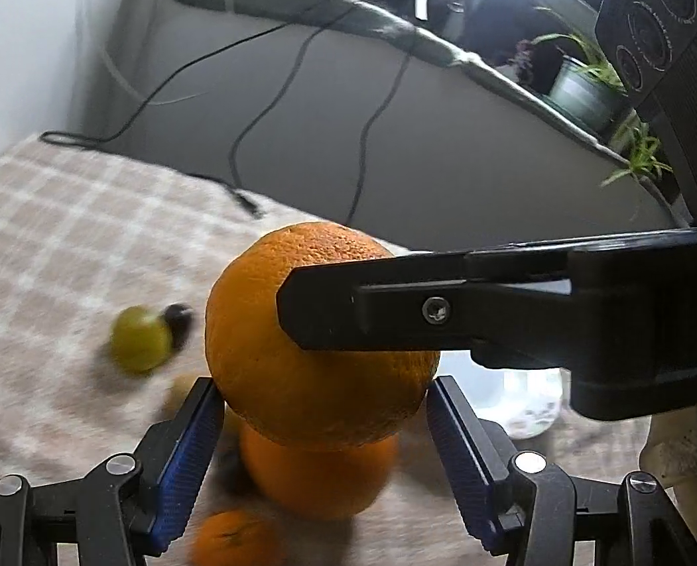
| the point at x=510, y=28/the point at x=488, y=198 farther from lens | point at x=510, y=28 |
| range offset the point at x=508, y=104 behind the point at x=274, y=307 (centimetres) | 47 |
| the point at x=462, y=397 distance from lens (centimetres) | 10 |
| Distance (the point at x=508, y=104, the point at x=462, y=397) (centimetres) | 60 |
